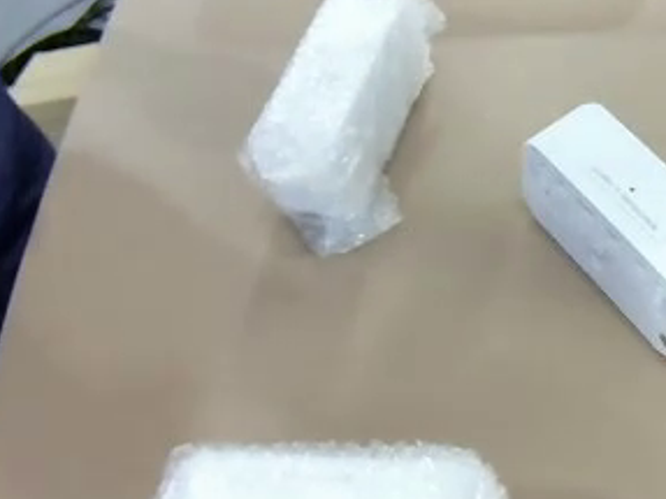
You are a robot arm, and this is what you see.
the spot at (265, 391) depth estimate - 457 mm
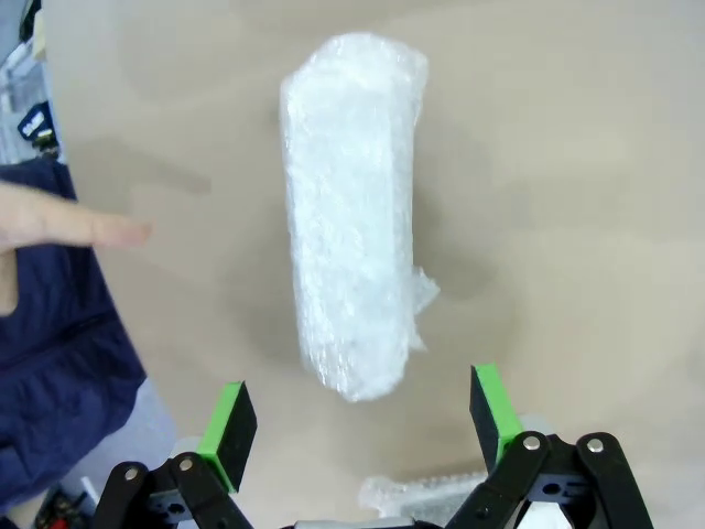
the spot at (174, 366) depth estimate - 302 mm
